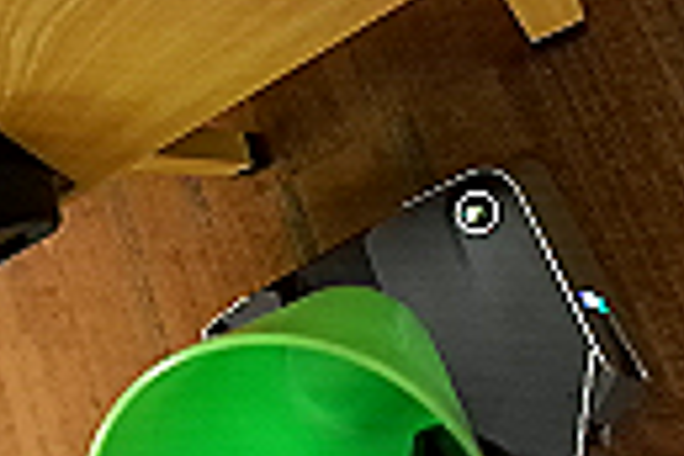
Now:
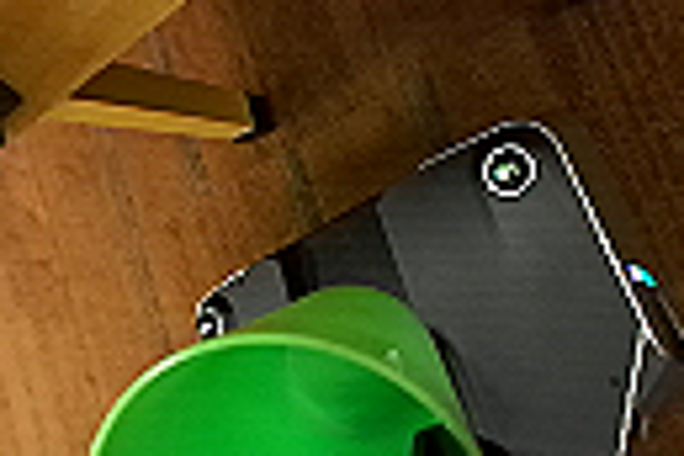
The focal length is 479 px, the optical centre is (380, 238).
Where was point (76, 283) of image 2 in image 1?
[82, 310]
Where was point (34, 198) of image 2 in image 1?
hidden
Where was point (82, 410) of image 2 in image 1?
[86, 432]
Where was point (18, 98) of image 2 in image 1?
[72, 184]
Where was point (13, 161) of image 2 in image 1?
hidden
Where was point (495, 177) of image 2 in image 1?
[466, 218]
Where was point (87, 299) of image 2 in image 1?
[92, 325]
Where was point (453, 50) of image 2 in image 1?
[432, 94]
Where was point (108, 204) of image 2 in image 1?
[113, 234]
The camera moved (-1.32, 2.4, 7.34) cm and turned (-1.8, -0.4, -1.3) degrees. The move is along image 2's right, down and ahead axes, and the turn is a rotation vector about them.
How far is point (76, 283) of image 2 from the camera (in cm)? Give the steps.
Match in image 1: (82, 310)
Lens distortion: small
Corrected for the turn = (82, 310) rotated by (1.8, 0.4, 1.3) degrees = (86, 288)
Parallax in x = 86 − 76 = 10 px
Pixels from centre = 86 − 380 = -294 px
Depth = (focal length × move right − pixels from centre × move ahead) ÷ parallax = (479 × (-1.32) − (-294) × 7.34) ÷ 10 = (-632.28 − (-2157.96)) ÷ 10 = 1525.68 ÷ 10 = 152.6 cm
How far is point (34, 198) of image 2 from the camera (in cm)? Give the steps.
Match in image 1: hidden, so can't triangulate
Estimated depth ≈ 159.7 cm
